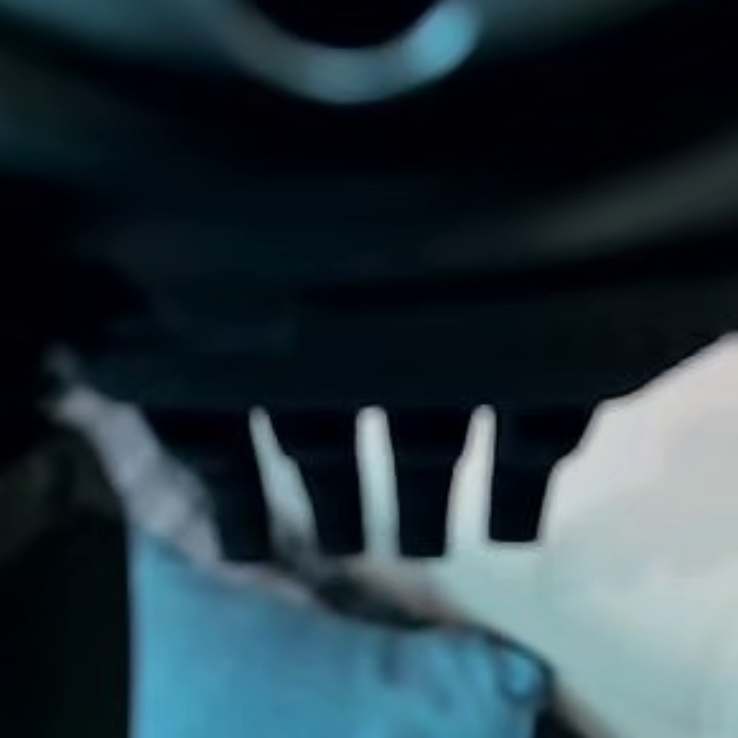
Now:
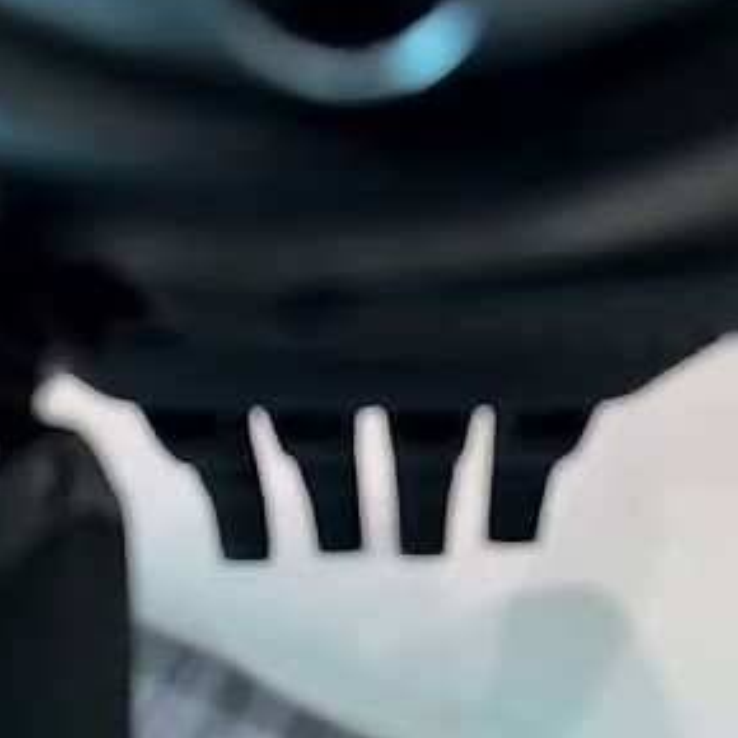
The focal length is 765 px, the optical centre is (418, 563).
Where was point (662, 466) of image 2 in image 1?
hidden
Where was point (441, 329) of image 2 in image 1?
on the gripper
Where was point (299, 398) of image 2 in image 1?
on the gripper
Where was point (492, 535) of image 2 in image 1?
on the gripper
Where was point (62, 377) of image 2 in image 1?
on the gripper
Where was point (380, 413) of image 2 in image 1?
on the gripper
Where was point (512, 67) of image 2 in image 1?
on the gripper
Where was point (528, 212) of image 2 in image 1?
on the gripper
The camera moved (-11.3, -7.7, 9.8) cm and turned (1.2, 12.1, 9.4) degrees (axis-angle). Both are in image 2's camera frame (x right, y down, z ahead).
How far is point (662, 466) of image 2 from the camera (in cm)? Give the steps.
Same point in image 1: hidden, so can't triangulate
Depth: about 19.7 cm
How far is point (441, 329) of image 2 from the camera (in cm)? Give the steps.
Same point in image 1: it moves with the camera, so can't triangulate
Depth: about 6.4 cm
